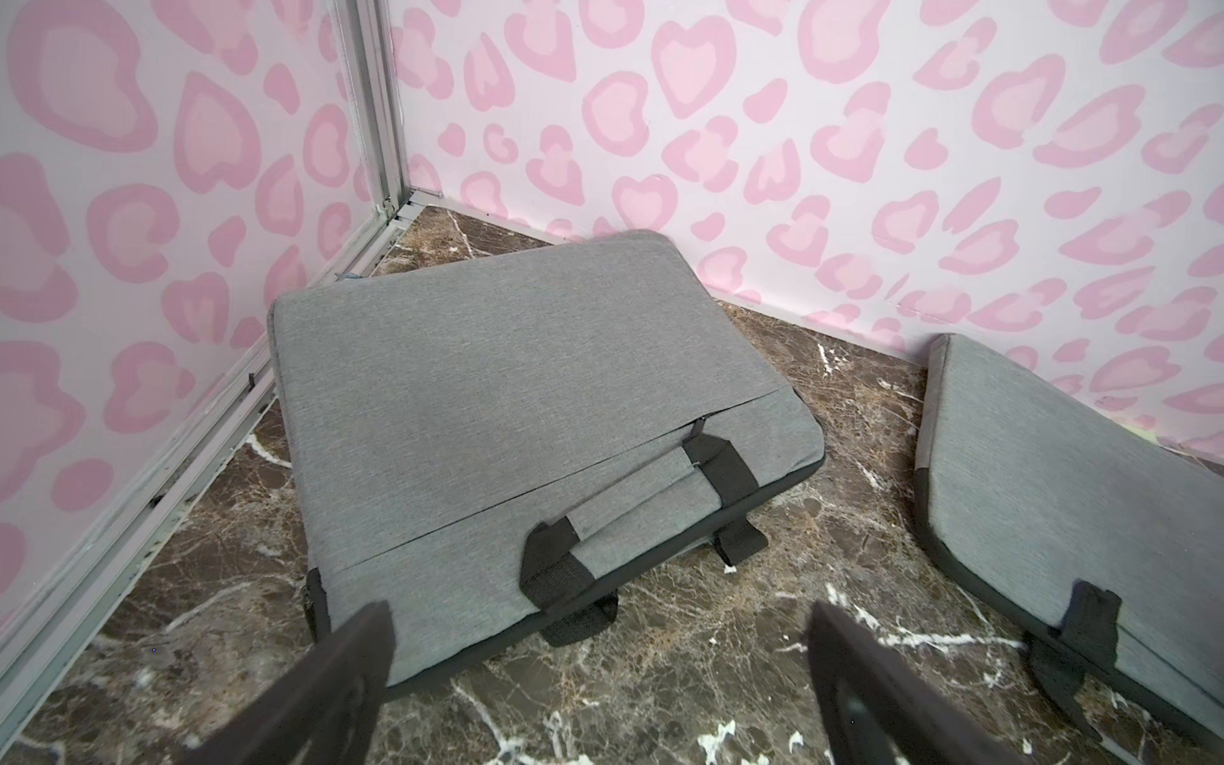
| the grey laptop bag at (542,423) real width (centimetres) | 39.9 |
| depth of the grey laptop bag at (542,423) (centimetres) | 32.0 |
